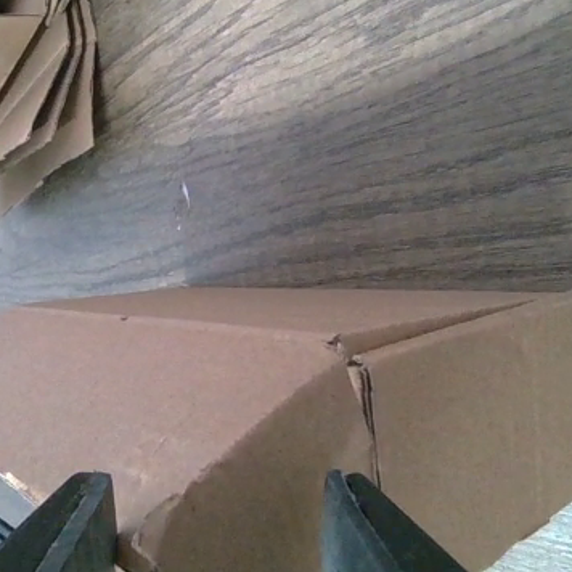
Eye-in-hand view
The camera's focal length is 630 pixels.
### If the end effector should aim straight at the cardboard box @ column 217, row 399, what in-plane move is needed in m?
0.000 to the left and 0.006 up

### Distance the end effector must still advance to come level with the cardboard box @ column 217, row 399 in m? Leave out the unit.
0.020

